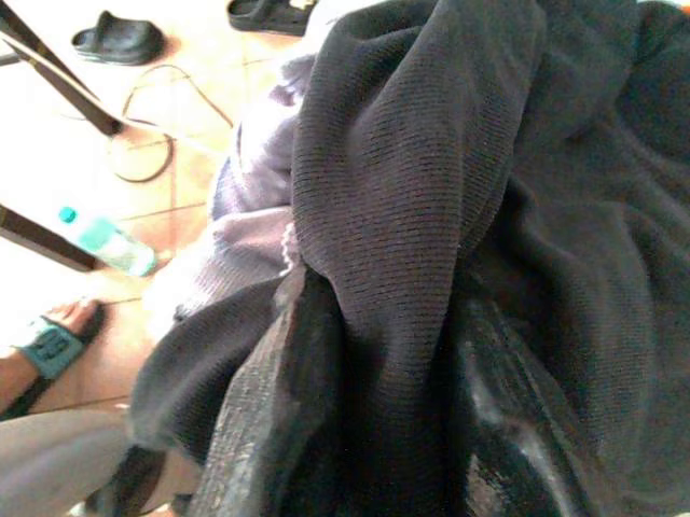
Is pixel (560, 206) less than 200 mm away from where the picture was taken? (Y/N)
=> Y
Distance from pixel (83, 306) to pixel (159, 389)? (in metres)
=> 0.840 m
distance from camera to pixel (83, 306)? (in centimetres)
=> 80.5 cm
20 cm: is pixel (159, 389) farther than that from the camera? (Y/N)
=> N
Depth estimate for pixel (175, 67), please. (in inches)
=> 39.4 in
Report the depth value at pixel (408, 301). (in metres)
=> 0.065 m
